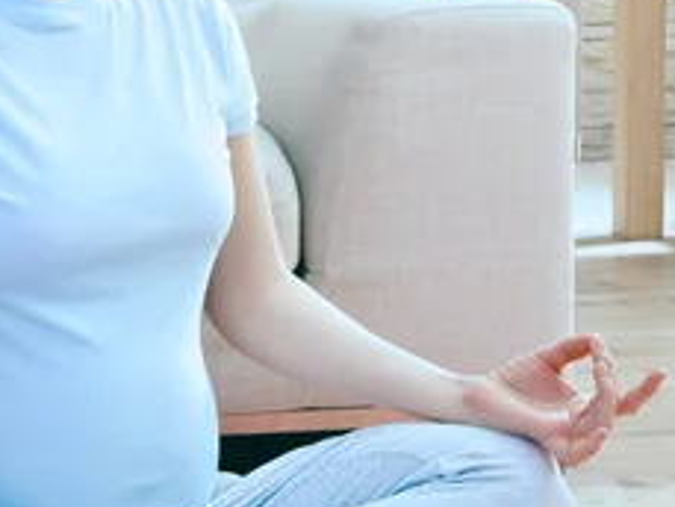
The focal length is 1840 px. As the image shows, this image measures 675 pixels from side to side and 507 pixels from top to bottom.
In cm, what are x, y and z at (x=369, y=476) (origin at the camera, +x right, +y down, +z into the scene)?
(2, 13, 112)

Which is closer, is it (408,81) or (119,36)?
(119,36)

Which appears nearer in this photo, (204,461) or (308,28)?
(204,461)

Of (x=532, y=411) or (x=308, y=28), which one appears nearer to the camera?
(x=532, y=411)

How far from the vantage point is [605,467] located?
201 cm

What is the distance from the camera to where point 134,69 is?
3.67 ft

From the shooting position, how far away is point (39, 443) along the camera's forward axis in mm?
1085

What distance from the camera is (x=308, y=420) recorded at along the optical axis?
182 cm

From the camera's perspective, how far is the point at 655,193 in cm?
346

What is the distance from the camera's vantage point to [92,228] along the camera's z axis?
107 cm

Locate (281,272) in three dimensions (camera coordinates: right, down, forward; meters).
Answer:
(-0.04, 0.01, 1.24)

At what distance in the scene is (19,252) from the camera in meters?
1.06

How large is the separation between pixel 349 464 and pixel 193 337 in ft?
0.41

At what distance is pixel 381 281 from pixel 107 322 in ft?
2.40

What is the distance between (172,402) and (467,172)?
747mm

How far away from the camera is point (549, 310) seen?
187 centimetres

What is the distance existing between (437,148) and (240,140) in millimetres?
616

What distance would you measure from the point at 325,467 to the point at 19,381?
0.66ft

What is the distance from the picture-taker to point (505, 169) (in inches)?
72.2

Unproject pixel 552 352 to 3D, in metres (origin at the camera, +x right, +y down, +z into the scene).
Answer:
(0.13, 0.06, 1.12)

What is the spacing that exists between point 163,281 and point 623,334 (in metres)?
1.64
